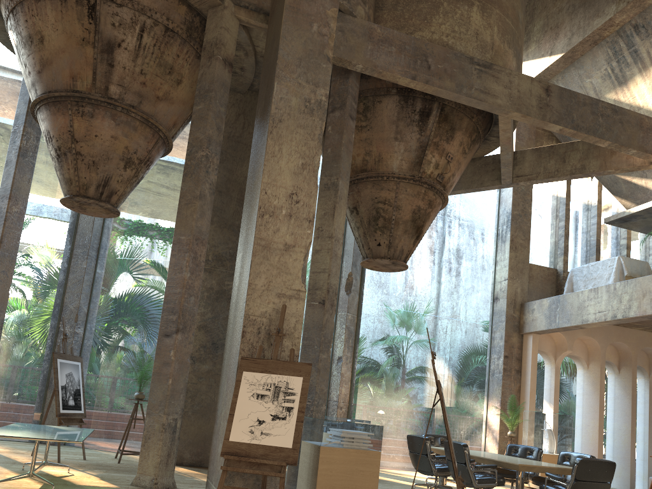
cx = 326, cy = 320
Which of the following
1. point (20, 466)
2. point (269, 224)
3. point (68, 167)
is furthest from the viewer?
point (68, 167)

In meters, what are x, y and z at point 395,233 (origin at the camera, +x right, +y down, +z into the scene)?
(1.13, -1.42, 9.17)

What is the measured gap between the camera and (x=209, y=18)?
7.61 m

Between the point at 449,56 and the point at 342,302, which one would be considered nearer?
the point at 449,56

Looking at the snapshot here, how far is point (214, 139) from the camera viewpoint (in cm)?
735

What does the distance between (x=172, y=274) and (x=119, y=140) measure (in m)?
2.26

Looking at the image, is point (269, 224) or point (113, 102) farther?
point (113, 102)

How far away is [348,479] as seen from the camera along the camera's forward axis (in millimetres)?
6222

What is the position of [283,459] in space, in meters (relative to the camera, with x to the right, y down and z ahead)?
(-0.37, 1.22, 4.90)

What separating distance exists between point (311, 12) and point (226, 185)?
11.9 feet

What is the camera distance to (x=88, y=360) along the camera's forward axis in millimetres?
34596

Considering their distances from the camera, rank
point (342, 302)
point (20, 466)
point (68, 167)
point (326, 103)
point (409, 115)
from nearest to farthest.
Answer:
1. point (326, 103)
2. point (20, 466)
3. point (68, 167)
4. point (409, 115)
5. point (342, 302)

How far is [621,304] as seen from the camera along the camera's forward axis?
1028cm

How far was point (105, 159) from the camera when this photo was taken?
7.77 meters

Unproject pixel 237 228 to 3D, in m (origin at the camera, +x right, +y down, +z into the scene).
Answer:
(-1.49, -1.53, 9.37)

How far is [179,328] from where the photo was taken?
6.84 metres

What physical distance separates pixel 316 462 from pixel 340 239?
3167 millimetres

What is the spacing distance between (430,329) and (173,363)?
46534 mm

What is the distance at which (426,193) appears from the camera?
9.10 meters

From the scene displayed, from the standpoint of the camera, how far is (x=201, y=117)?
732 cm

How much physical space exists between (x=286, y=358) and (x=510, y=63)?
246 inches

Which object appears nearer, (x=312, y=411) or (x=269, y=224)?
(x=269, y=224)

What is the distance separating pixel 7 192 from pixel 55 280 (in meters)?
30.7
